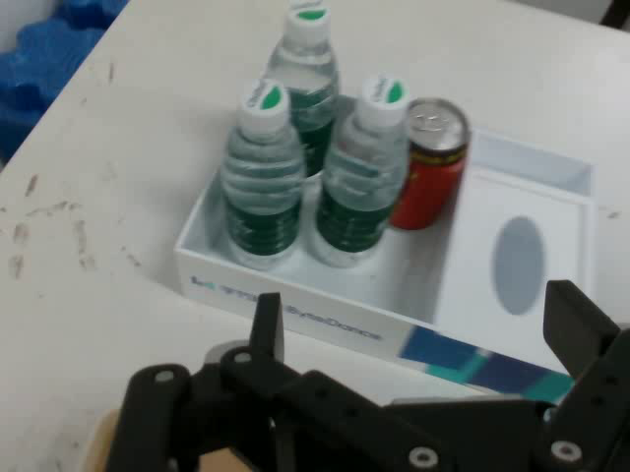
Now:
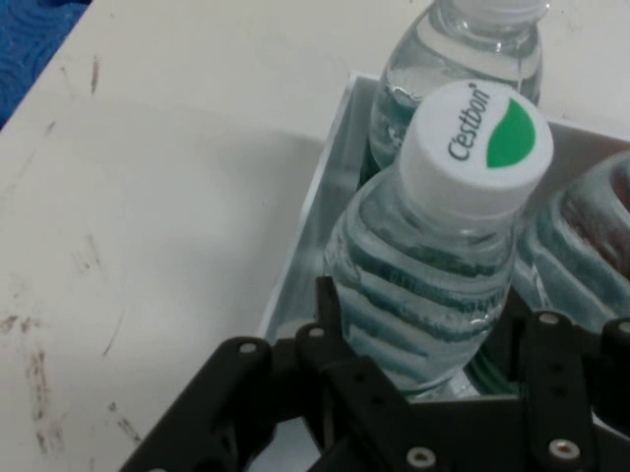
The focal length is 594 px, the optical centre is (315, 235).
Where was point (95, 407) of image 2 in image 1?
[113, 249]
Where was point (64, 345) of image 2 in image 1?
[95, 218]
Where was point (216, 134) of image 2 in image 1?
[186, 110]
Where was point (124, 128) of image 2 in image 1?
[130, 104]
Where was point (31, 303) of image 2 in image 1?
[75, 196]
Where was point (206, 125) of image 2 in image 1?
[180, 105]
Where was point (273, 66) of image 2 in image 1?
[223, 73]
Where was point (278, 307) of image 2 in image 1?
[215, 181]
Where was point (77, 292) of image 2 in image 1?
[102, 191]
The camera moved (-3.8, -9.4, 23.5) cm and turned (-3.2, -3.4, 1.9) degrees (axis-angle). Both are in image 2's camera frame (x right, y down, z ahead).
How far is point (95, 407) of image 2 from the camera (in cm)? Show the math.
Same point in image 1: (113, 249)
Lens distortion: small
Without the rotation = (113, 249) rotated by (3.2, 3.4, -1.9) degrees = (152, 222)
Parallax in y = 222 - 407 = -185 px
Pixels from centre = 222 - 235 = -13 px
Depth = (focal length · move down - pixels from centre · move ahead) / parallax = (594 · (-9.4) - (-13) · 23.5) / (-185) = (-5583.6 - (-305.5)) / (-185) = -5278.1 / (-185) = 28.5 cm
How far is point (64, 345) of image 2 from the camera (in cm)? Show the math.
Same point in image 1: (95, 218)
Lens distortion: small
Without the rotation = (95, 218) rotated by (3.2, 3.4, -1.9) degrees = (133, 192)
Parallax in y = 192 - 345 = -153 px
Pixels from centre = 192 - 235 = -43 px
Depth = (focal length · move down - pixels from centre · move ahead) / parallax = (594 · (-9.4) - (-43) · 23.5) / (-153) = (-5583.6 - (-1010.5)) / (-153) = -4573.1 / (-153) = 29.9 cm
